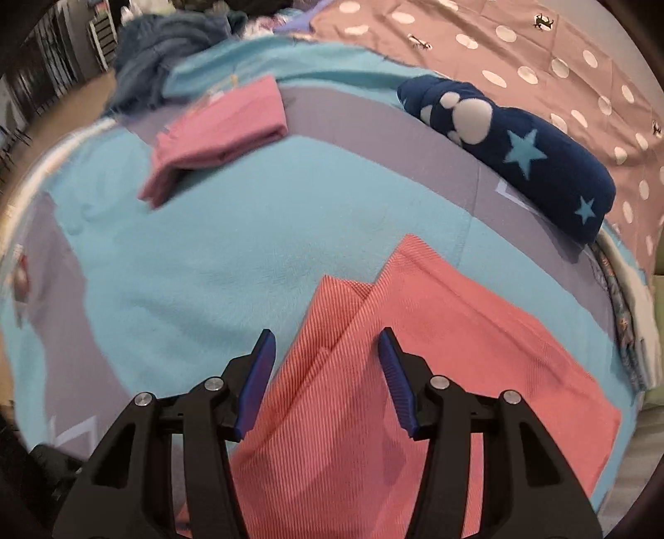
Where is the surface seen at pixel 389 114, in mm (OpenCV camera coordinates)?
(72, -186, 258)

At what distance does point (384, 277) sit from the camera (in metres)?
0.151

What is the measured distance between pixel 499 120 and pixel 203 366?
1.198 feet

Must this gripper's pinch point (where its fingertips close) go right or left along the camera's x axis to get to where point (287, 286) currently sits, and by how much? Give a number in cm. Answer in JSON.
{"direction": "left", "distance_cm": 2.6}

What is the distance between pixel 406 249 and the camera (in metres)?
0.159

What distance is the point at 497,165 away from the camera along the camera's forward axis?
0.236m

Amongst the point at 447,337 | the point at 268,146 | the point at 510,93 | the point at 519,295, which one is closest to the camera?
the point at 447,337

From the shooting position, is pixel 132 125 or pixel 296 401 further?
pixel 132 125

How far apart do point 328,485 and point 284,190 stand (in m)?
0.192

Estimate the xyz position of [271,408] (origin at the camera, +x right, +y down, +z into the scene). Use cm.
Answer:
(-2.9, 6.9, 11.2)

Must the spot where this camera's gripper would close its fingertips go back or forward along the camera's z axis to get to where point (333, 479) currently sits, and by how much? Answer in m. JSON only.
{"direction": "back", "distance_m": 0.035}

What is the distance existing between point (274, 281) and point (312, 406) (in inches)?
3.04

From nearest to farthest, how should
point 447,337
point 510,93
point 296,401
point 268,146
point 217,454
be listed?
1. point 217,454
2. point 296,401
3. point 447,337
4. point 268,146
5. point 510,93

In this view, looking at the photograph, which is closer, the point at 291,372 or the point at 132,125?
the point at 291,372

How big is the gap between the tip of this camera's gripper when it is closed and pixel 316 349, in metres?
0.009

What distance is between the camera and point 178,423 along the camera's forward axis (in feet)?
0.198

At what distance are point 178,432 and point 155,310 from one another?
0.110 metres

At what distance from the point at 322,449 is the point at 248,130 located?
0.872 feet

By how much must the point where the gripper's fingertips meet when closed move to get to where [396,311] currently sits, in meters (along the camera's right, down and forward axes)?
(0.038, -0.012, 0.013)

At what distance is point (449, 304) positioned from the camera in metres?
0.148

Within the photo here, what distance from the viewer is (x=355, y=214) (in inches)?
6.99

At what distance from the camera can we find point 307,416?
0.354ft

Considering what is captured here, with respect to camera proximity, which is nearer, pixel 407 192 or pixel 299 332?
pixel 299 332

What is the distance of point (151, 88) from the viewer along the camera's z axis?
1.267ft

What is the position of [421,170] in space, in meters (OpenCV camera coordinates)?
(0.083, -0.089, 0.206)

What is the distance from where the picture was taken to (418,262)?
0.513ft

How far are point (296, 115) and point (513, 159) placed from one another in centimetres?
25.3
